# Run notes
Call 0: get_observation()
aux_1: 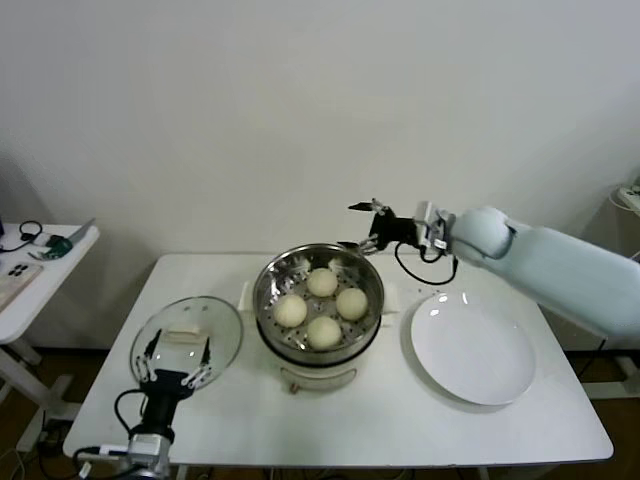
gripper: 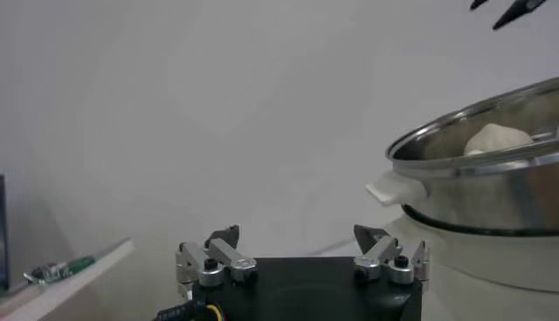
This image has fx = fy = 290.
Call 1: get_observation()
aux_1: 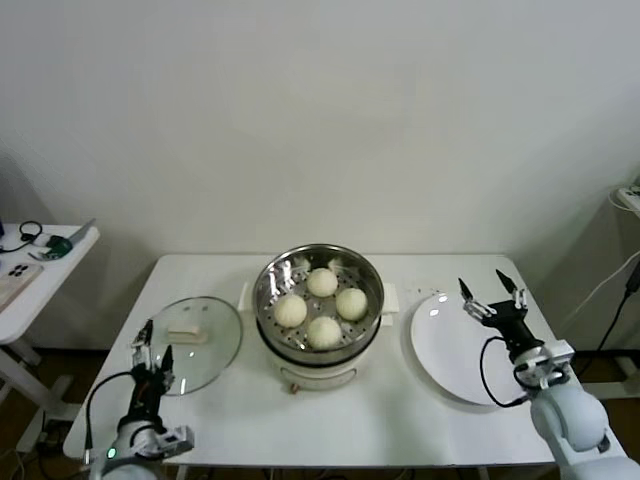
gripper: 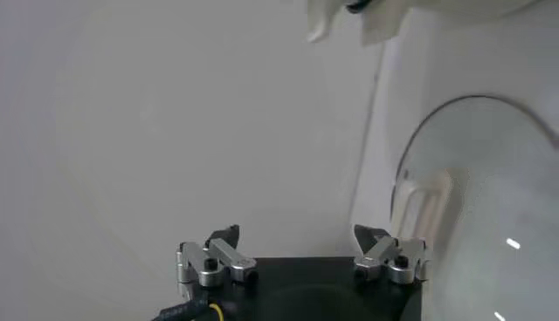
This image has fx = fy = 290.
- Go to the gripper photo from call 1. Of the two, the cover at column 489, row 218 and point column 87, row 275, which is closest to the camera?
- Of the two, the cover at column 489, row 218 and point column 87, row 275, the one nearest the camera is the cover at column 489, row 218.
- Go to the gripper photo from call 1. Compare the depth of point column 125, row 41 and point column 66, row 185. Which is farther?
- Comparing how far point column 125, row 41 and point column 66, row 185 are from the camera, the farther is point column 66, row 185.
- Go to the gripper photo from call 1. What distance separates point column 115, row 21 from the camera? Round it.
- Point column 115, row 21 lies at roughly 0.55 m from the camera.
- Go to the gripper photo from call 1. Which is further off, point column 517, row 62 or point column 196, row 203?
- Comparing point column 196, row 203 and point column 517, row 62, the more distant object is point column 196, row 203.
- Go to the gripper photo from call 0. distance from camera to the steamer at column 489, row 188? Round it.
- The steamer at column 489, row 188 appears at a camera distance of 0.23 m.
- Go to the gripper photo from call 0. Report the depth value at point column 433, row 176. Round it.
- The camera is separated from point column 433, row 176 by 0.27 m.
